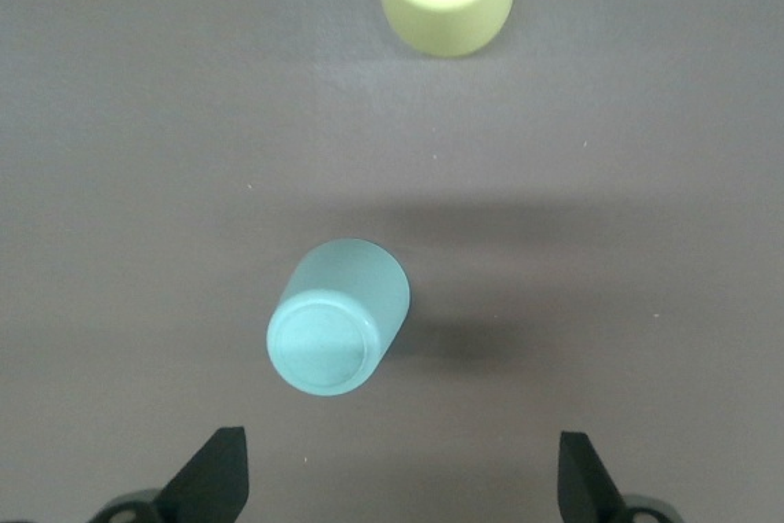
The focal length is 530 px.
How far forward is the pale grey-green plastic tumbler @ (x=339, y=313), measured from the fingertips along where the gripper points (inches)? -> The pale grey-green plastic tumbler @ (x=339, y=313): 3.9 inches.
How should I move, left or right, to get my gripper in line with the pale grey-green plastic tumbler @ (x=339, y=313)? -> That's left.
